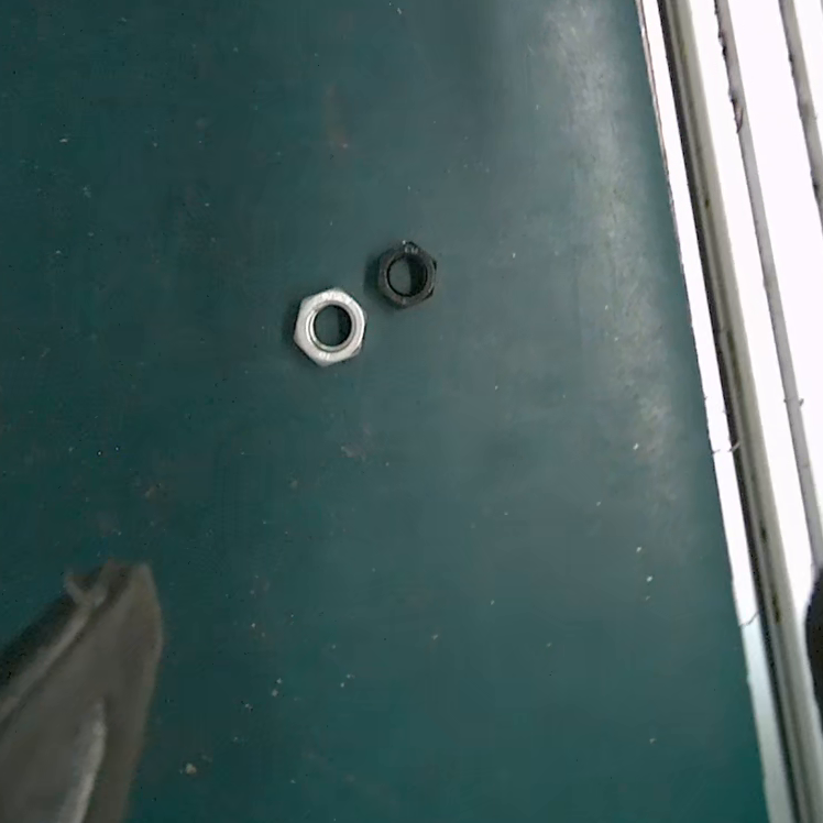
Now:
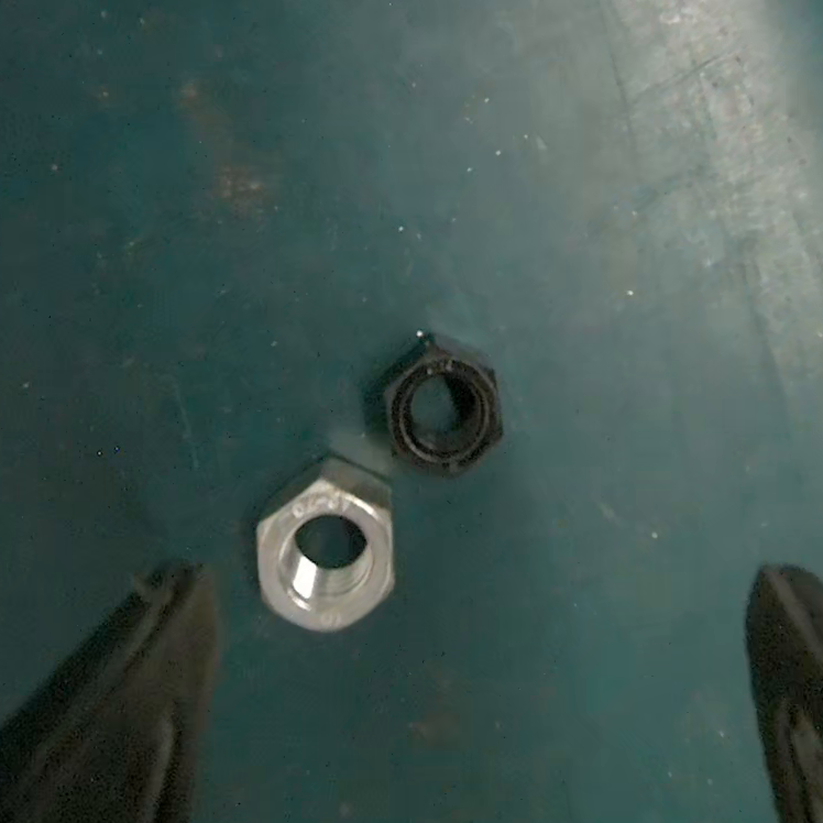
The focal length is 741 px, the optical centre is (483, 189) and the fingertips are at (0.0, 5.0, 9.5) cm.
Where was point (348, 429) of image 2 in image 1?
[355, 279]
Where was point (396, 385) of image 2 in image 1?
[386, 260]
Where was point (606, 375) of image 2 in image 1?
[491, 294]
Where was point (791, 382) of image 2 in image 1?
[585, 328]
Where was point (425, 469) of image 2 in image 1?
[389, 304]
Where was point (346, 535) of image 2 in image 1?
[342, 319]
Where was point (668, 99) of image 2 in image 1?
[554, 166]
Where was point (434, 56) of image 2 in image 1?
[447, 112]
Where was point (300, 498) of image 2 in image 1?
[327, 292]
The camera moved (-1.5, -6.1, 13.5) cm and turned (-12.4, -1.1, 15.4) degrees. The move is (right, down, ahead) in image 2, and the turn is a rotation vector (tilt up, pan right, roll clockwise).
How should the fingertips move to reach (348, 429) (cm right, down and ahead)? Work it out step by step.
Same point in image 1: (355, 279)
Lens distortion: small
Corrected for the turn = (355, 279) rotated by (12.4, 1.1, -15.4) degrees = (377, 148)
Disparity in y = 148 - 429 = -281 px
Pixels from centre = 148 - 189 = -41 px
Depth = (focal length * move down - pixels from centre * move ahead) / disparity = (741 * (-6.1) - (-41) * 13.5) / (-281) = (-4520.1 - (-553.5)) / (-281) = -3966.6 / (-281) = 14.1 cm
Right of the camera: about -2.6 cm
Down from the camera: about 4.3 cm
From the fingertips = (right, down, depth) - fingertips = (-2.6, 4.3, 14.1) - (0.0, 5.0, 9.5) = (-2.6, -0.7, 4.6) cm
Is that point where the fingertips would close? no
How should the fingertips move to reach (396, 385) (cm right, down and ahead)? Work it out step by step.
Same point in image 1: (386, 260)
Lens distortion: small
Corrected for the turn = (386, 260) rotated by (12.4, 1.1, -15.4) degrees = (401, 122)
Disparity in y = 122 - 385 = -263 px
Pixels from centre = 122 - 189 = -67 px
Depth = (focal length * move down - pixels from centre * move ahead) / disparity = (741 * (-6.1) - (-67) * 13.5) / (-263) = (-4520.1 - (-904.5)) / (-263) = -3615.6 / (-263) = 13.7 cm
Right of the camera: about -1.6 cm
Down from the camera: about 3.4 cm
From the fingertips = (right, down, depth) - fingertips = (-1.6, 3.4, 13.7) - (0.0, 5.0, 9.5) = (-1.6, -1.6, 4.2) cm
Is that point where the fingertips would close? no
